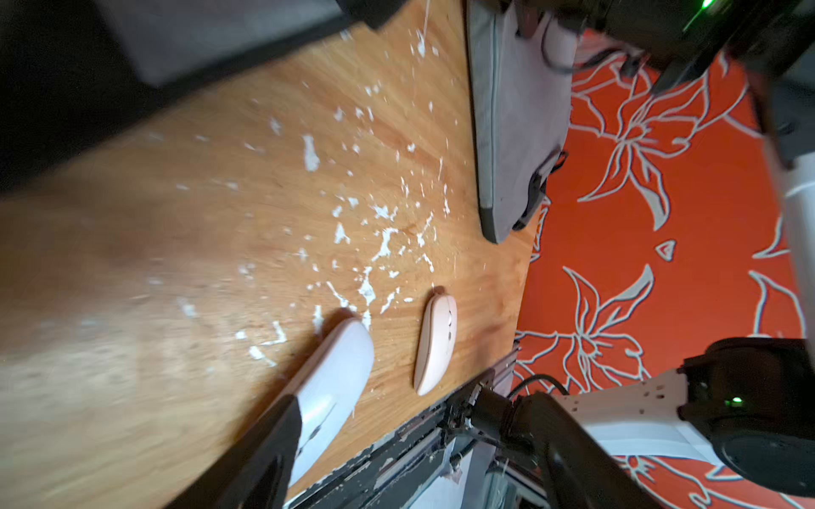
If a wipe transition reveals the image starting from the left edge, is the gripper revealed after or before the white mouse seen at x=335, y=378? After.
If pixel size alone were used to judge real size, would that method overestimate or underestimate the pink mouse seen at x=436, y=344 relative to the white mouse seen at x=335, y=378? Underestimate.
